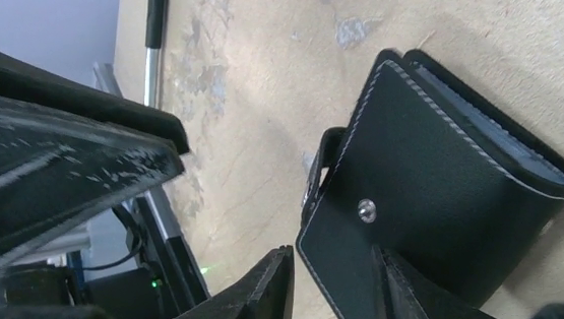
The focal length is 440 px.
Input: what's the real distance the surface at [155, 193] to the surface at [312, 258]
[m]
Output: About 0.277 meters apart.
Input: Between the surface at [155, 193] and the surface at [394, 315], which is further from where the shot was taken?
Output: Probably the surface at [155, 193].
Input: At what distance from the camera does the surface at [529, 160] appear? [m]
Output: The depth is 0.113 meters.
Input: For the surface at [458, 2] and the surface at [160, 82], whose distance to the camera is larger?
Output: The surface at [160, 82].
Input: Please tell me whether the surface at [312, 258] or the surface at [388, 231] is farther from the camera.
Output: The surface at [312, 258] is further.
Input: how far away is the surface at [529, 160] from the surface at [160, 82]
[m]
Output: Approximately 0.339 meters.
